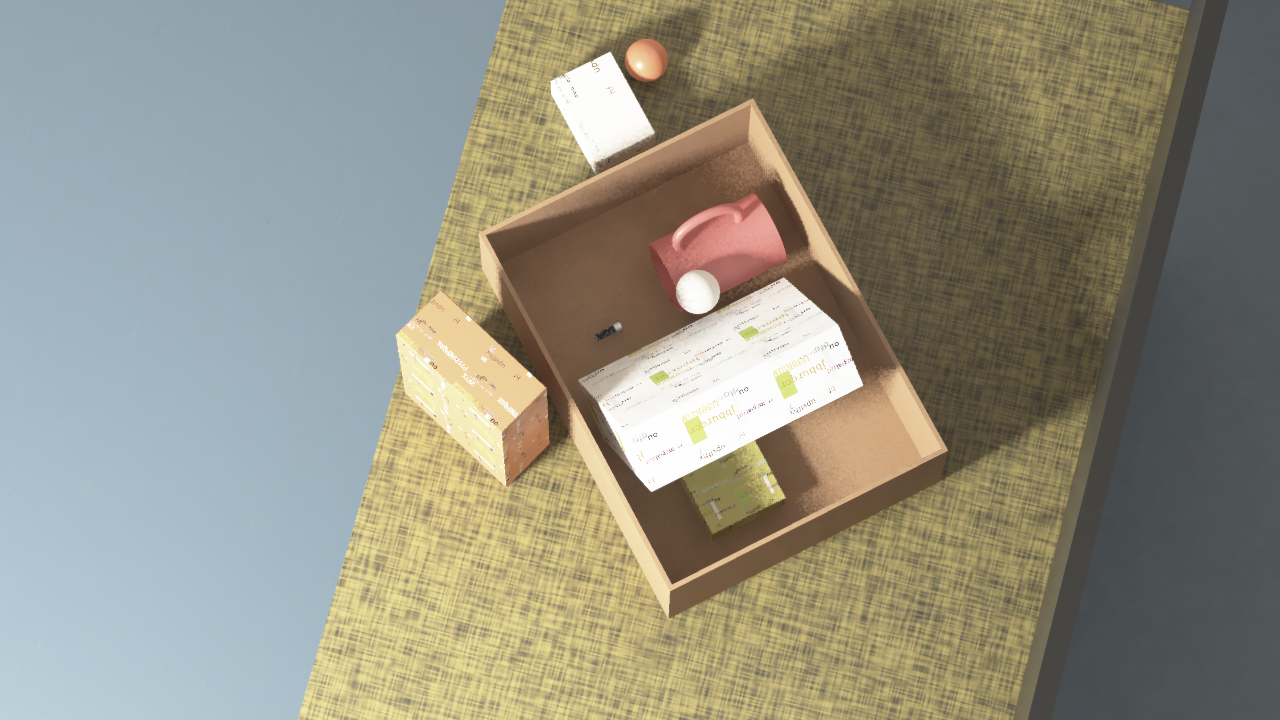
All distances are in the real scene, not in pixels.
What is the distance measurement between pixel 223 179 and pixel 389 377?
0.311 meters

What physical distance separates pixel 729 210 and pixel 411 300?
3.176 ft

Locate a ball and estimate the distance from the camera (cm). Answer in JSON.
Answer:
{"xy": [697, 291], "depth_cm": 462.3}

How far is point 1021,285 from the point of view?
4.737m

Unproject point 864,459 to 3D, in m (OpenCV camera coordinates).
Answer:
(0.220, 0.098, 4.685)

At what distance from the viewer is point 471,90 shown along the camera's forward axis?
18.426 feet

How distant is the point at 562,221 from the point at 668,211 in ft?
0.375

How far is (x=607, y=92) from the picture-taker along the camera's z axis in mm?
4748

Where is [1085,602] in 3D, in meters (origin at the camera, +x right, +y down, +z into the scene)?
(0.509, 0.277, 5.453)

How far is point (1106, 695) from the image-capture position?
5424 millimetres

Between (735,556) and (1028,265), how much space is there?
0.456m

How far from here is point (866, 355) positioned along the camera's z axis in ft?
15.449

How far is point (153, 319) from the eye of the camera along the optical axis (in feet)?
18.170

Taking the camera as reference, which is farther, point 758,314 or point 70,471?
point 70,471

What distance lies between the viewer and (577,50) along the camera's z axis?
4.802 m

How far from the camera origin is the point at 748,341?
180.49 inches

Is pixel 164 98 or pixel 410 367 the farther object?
pixel 164 98
